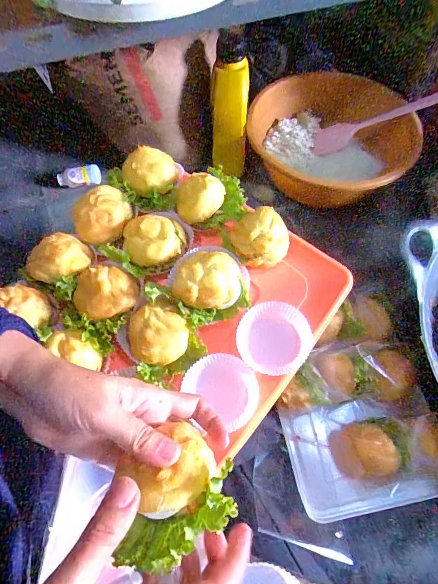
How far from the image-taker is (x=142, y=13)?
357 mm

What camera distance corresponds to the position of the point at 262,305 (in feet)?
1.131

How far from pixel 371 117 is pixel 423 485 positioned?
1.939ft

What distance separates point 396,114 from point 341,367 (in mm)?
476

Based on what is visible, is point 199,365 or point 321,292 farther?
point 321,292

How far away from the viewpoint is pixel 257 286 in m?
0.375

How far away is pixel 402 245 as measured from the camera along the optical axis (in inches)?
17.47

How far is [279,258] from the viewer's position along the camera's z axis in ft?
1.187

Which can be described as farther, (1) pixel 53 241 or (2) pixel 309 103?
(2) pixel 309 103

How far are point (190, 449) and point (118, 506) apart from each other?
51 millimetres

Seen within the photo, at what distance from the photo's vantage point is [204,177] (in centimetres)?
36.5

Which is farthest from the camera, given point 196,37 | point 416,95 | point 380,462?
point 416,95

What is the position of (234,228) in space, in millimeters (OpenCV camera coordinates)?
(16, -68, 366)

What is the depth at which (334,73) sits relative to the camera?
59.9 centimetres

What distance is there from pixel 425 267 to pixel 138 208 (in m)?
0.370

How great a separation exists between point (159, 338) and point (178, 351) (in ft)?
0.071

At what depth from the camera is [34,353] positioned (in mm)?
242

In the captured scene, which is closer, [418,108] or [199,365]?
[199,365]

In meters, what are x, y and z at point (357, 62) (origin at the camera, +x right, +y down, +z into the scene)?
(0.235, -0.389, 0.577)

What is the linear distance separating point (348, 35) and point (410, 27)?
8.8 centimetres

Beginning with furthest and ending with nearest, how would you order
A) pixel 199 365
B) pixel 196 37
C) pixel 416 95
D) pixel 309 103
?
1. pixel 309 103
2. pixel 416 95
3. pixel 196 37
4. pixel 199 365

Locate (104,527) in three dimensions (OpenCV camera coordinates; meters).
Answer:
(-0.059, 0.122, 0.177)

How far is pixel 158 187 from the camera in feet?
1.274
